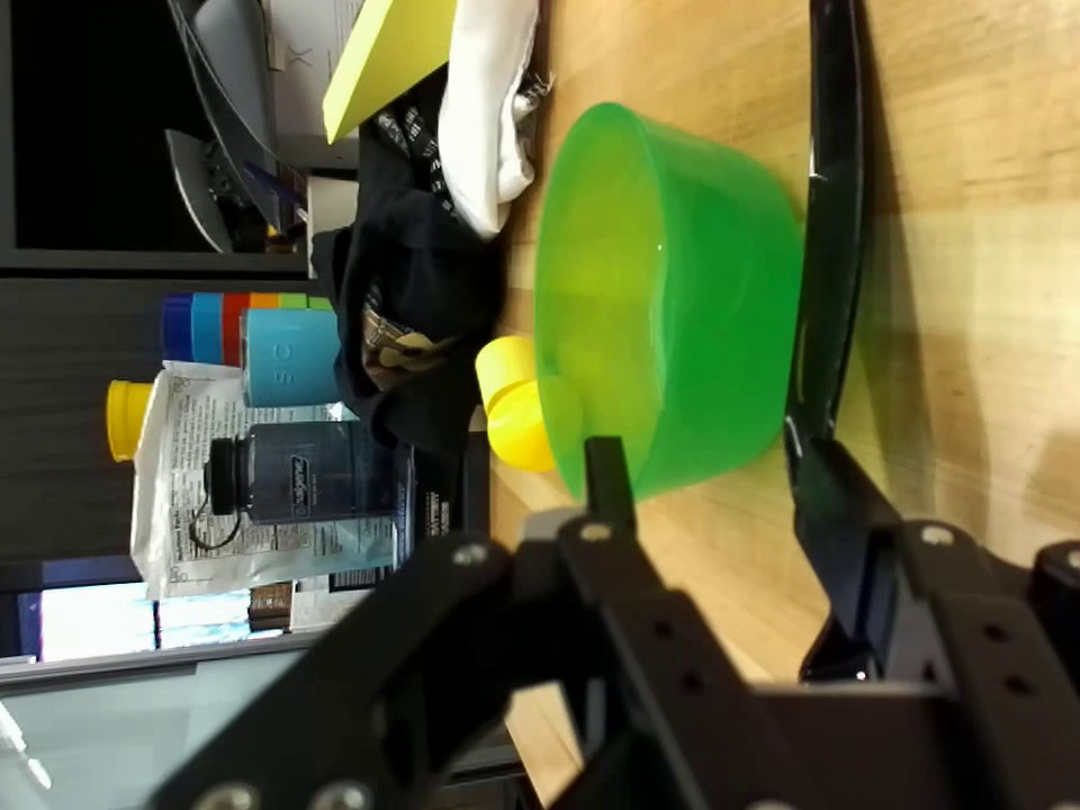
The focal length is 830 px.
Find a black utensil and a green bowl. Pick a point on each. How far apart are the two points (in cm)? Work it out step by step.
Black utensil: pixel (833, 225), depth ≈ 20.0 cm
Green bowl: pixel (730, 293), depth ≈ 19.9 cm
Offset in the image plane ≈ 3.0 cm
Depth offset = 20.0 - 19.9 = 0.1 cm
Total distance = sqrt(offset in the image plane^2 + depth offset^2) = sqrt(3.0^2 + 0.1^2) = 3.0 cm
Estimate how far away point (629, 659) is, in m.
0.089
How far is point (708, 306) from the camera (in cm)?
19.5
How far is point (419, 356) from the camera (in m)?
0.558
